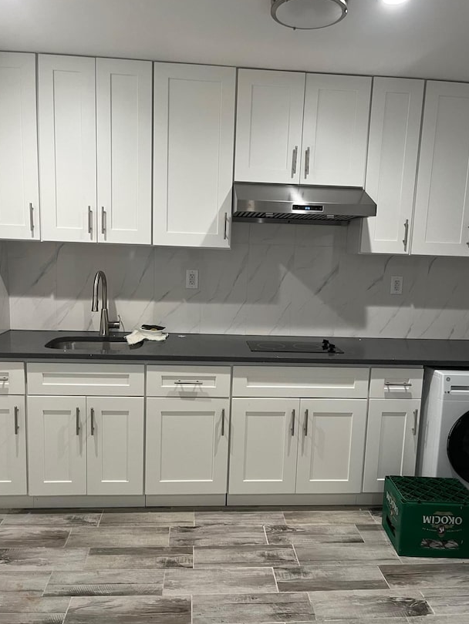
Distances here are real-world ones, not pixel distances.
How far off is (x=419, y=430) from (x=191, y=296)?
62.6 inches

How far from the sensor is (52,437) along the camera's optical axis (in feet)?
8.34

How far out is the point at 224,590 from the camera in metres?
2.04

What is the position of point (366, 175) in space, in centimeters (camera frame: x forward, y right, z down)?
(280, 77, -80)

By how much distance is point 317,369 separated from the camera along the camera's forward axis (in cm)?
261

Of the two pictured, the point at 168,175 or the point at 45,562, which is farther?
the point at 168,175

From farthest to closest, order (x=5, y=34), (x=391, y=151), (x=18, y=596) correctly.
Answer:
(x=391, y=151)
(x=5, y=34)
(x=18, y=596)

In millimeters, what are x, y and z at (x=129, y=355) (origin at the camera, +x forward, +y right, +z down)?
(2499, -545, 228)

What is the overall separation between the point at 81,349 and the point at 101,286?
1.33 feet

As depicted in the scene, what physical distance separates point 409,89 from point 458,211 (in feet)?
2.50

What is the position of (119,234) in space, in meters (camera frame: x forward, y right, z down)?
(2.73, -0.65, -0.44)

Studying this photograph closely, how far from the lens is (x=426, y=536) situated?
232 cm

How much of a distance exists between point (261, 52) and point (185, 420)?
197 centimetres

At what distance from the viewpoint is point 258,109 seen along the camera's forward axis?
8.87ft

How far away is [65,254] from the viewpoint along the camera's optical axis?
9.92 feet

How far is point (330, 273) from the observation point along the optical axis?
316 cm

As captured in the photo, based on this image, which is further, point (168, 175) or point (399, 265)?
point (399, 265)

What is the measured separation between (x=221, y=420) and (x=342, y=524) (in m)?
0.87

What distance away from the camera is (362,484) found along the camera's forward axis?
271 centimetres

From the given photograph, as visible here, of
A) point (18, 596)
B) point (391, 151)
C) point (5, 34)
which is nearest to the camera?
point (18, 596)

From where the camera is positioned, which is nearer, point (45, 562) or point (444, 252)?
point (45, 562)

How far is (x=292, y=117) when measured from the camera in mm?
2725

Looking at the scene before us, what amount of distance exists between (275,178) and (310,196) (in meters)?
0.24
